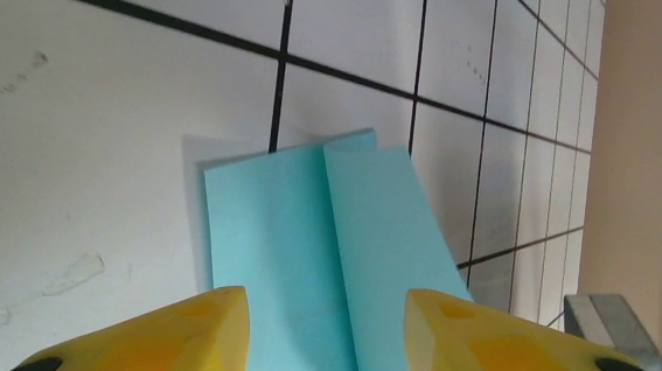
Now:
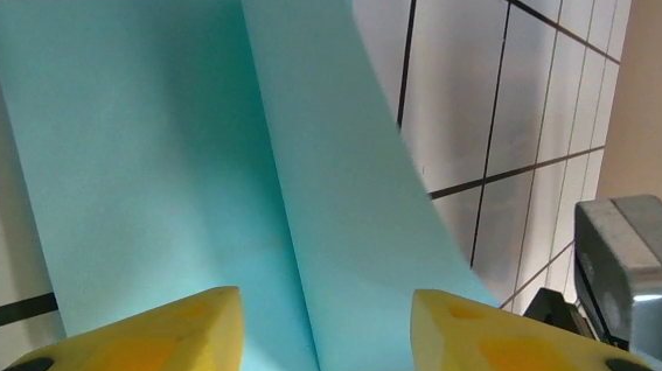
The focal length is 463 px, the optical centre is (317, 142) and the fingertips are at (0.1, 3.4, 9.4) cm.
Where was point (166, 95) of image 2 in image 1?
[265, 213]
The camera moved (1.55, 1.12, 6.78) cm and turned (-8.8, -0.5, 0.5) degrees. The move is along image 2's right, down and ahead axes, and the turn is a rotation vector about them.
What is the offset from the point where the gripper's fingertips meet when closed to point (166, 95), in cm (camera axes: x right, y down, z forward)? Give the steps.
In image 1: (265, 213)
Lens distortion: small
Corrected for the turn = (265, 213) rotated by (8.8, 0.5, -0.5) degrees = (270, 142)
Shift in x = 270 - 166 = 104 px
Pixels from centre = 270 - 317 = -47 px
Depth = (focal length * move right - pixels from centre * move ahead) / shift = (463 * 1.55 - (-47) * 6.78) / 104 = (717.65 - (-318.66)) / 104 = 1036.31 / 104 = 10.0 cm
Right of the camera = (x - centre x) * depth / focal length = (166 - 317) * 10.0 / 463 = -3.3 cm
Down from the camera = (y - centre y) * depth / focal length = (95 - 142) * 10.0 / 463 = -1.0 cm
Offset = (right, down, depth) - fingertips = (-3.3, -1.0, 10.0) - (0.1, 3.4, 9.4) = (-3.4, -4.4, 0.6) cm
Would the fingertips close on that exact spot? no
